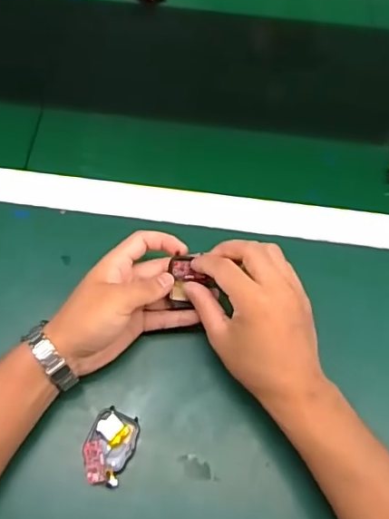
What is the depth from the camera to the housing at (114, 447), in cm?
42.6
